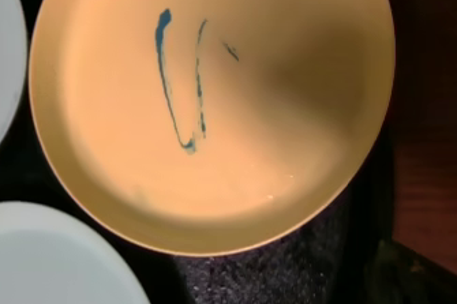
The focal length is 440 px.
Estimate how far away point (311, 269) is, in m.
0.215
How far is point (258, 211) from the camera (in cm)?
21.0
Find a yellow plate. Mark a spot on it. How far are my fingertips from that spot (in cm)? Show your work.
Where the fingertips would meet: at (168, 284), depth ≈ 9.5 cm
Yellow plate: at (208, 56), depth ≈ 22.8 cm
Ahead = object depth - fingertip depth = 22.8 - 9.5 = 13.3 cm
Right of the fingertips ≈ 2.0 cm
Down from the fingertips ≈ -6.9 cm
Distance = √(ahead² + right² + down²) = √(13.3² + 2.0² + (-6.9)²) = 15.1 cm
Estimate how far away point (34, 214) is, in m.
0.241
